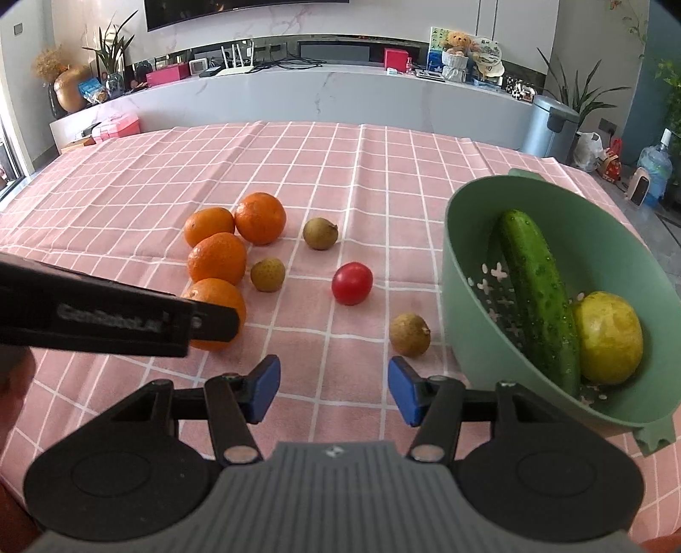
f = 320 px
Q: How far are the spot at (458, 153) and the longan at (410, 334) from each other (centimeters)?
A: 33.8
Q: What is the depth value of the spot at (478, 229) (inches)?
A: 8.2
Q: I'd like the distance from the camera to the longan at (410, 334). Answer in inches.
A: 7.1
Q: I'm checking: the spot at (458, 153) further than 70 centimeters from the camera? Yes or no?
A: no
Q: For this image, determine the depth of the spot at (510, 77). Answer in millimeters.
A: 1278
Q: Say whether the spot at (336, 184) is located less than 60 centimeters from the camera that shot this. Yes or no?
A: yes
